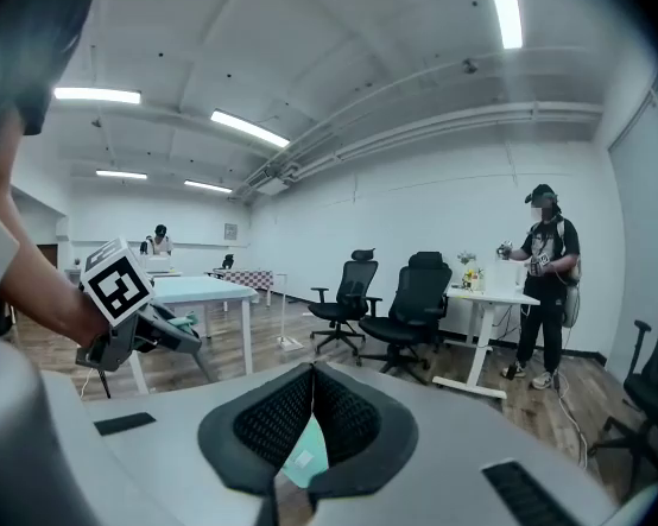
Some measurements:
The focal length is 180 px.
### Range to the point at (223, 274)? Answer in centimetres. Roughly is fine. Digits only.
291

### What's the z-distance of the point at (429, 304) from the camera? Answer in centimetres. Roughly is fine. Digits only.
145

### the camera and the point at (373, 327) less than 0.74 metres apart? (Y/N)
N

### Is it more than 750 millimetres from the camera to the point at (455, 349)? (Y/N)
Y

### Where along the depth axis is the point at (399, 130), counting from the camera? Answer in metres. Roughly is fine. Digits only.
2.05

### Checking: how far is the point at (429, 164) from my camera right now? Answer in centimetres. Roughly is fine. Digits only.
233

